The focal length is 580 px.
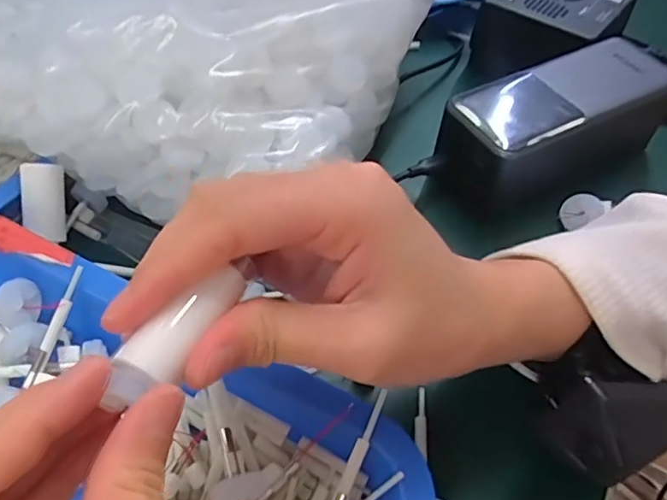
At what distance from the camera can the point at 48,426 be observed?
0.401 feet

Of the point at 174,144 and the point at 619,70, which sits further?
the point at 619,70

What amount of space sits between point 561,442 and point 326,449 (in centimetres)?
8.8

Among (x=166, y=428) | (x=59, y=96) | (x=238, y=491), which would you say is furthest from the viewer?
(x=59, y=96)

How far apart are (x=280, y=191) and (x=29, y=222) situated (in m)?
0.189

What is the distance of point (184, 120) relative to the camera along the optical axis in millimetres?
275

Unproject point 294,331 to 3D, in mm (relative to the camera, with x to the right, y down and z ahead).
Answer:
(-11, 24, 167)

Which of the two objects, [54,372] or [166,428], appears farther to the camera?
[54,372]

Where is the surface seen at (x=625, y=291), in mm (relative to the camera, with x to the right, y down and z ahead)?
(103, 15, 217)

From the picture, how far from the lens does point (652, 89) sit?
336 mm

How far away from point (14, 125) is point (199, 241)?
7.45 inches

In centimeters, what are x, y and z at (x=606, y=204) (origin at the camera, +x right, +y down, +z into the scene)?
(14.9, -2.4, 33.5)

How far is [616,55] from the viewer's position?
1.147 ft

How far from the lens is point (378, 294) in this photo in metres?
0.171

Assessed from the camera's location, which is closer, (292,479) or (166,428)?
(166,428)

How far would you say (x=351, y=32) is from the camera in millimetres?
314

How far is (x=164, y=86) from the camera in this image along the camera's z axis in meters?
0.272

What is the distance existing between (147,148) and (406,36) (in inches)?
6.25

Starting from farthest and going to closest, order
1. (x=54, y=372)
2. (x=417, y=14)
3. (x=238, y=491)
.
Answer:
(x=417, y=14) → (x=54, y=372) → (x=238, y=491)

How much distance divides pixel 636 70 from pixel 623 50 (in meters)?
0.019

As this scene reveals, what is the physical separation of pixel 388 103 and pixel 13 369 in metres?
0.236

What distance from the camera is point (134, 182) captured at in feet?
0.937

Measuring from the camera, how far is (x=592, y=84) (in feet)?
1.099
